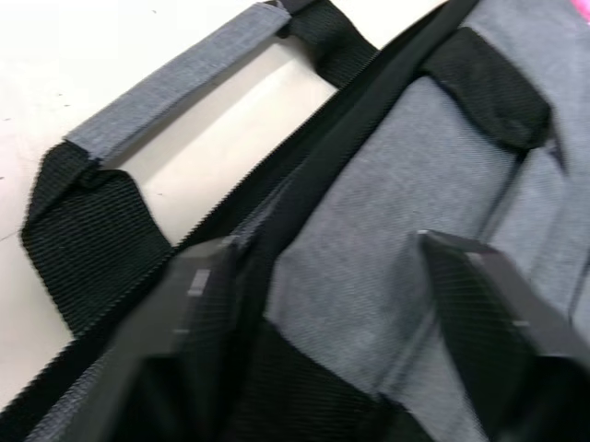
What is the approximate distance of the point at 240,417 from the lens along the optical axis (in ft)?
0.263

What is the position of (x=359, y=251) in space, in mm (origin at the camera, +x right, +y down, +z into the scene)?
(16, 9, 96)

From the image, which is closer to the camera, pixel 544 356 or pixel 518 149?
pixel 544 356

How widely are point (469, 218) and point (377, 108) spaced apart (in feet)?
0.144

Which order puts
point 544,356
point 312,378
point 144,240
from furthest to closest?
point 144,240
point 312,378
point 544,356

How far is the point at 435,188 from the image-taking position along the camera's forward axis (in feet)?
0.351

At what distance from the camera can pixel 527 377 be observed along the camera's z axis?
0.057 meters

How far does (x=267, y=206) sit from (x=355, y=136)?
34 mm

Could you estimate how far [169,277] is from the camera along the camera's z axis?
69 millimetres

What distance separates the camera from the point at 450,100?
0.117 m

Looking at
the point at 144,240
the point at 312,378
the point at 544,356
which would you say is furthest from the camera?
the point at 144,240

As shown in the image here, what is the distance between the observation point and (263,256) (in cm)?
9.3

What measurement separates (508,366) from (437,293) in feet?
0.089

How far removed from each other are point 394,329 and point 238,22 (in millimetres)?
129

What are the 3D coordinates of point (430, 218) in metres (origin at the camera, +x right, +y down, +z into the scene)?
(0.038, 0.000, 0.104)

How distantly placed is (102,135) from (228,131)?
4.2 centimetres

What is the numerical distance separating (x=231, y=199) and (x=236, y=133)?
0.043m

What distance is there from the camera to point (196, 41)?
140mm

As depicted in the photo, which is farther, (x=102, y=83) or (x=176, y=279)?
(x=102, y=83)

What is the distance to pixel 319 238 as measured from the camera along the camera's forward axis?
9.5 cm

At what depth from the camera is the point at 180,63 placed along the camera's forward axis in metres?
0.131

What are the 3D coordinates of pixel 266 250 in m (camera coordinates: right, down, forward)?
(-0.008, 0.008, 0.093)

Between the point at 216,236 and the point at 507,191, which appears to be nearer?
the point at 216,236
